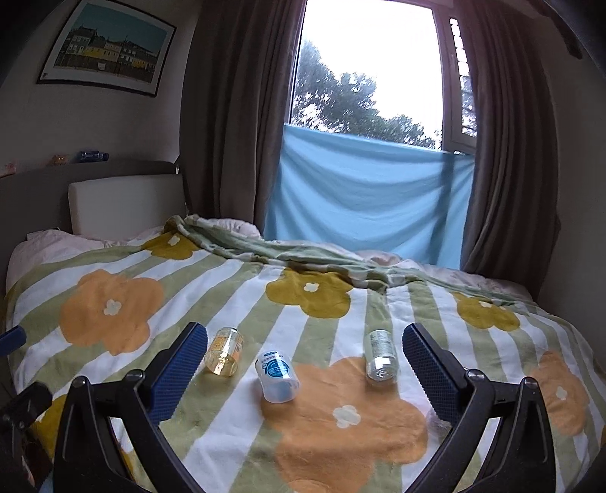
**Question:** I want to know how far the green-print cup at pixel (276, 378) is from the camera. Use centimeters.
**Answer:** ~30.5 cm

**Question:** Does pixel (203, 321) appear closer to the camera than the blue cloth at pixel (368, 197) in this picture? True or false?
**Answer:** true

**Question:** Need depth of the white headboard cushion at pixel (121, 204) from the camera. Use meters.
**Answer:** ~0.733 m

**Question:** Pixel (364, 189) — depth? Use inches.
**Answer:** ~43.0 in

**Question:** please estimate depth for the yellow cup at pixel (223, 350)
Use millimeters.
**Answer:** ~352 mm

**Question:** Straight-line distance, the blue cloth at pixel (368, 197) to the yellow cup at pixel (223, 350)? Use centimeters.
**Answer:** ~99.1 cm

